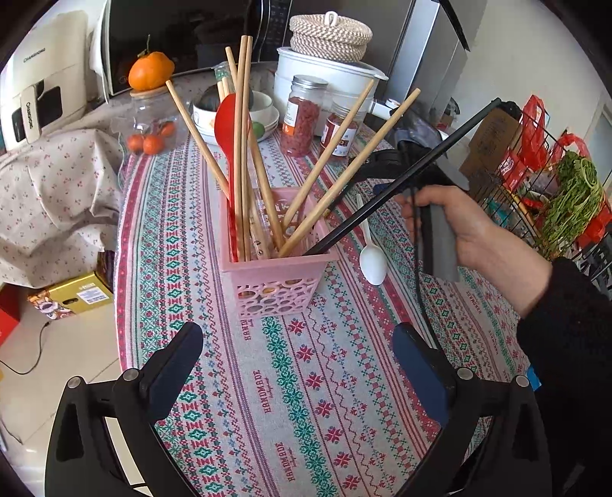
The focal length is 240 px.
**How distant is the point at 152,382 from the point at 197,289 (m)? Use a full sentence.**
The segment joining the point at 197,289 and the point at 152,382 has a length of 0.18 meters.

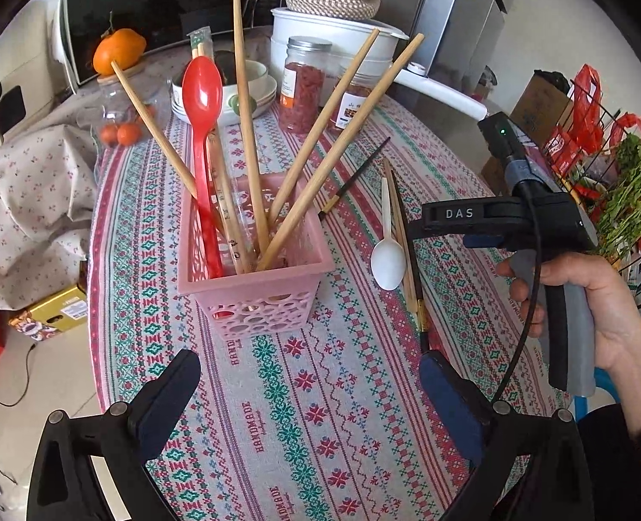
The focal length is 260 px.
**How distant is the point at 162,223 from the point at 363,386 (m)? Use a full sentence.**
The segment joining the point at 363,386 and the point at 162,223 has a length of 0.25 meters.

